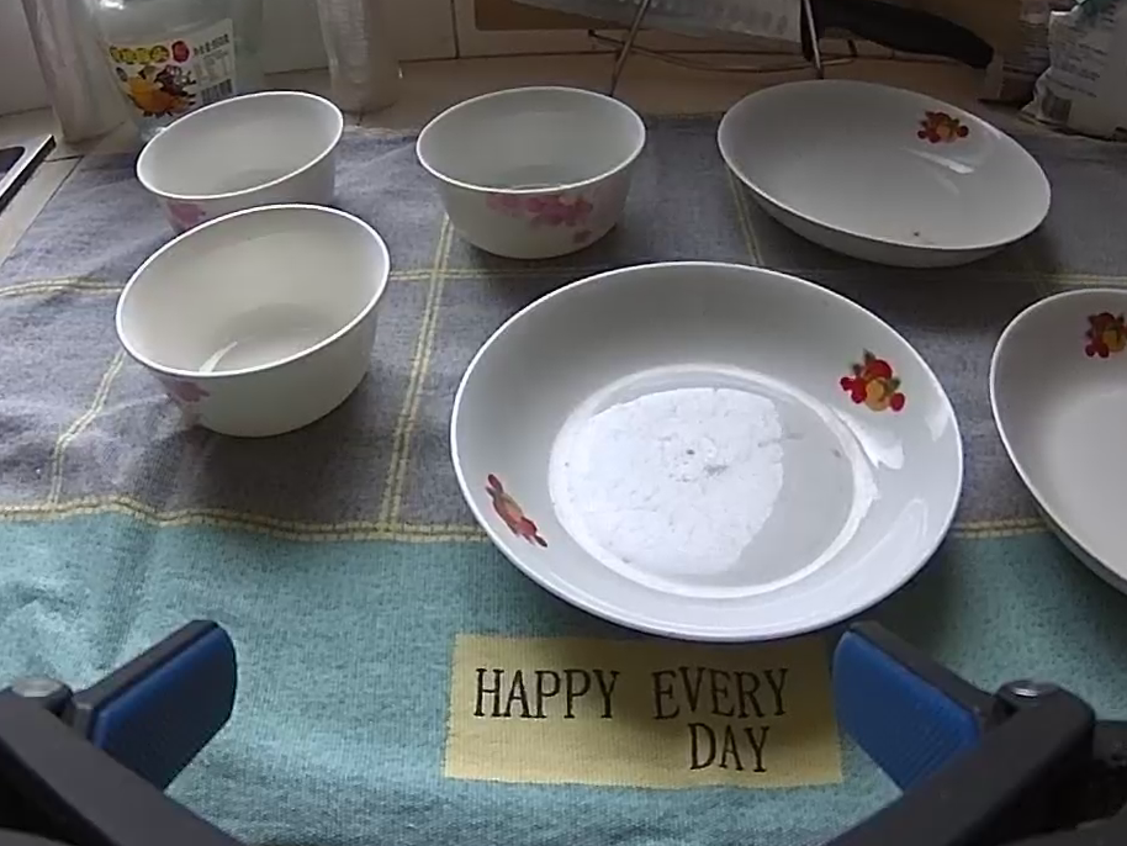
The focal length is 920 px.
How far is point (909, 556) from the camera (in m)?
0.275
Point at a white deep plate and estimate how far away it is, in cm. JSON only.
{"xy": [702, 449], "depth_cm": 34.2}
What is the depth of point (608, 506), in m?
0.326
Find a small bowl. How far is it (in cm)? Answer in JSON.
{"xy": [530, 165], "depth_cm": 47.4}
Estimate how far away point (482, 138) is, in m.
0.463
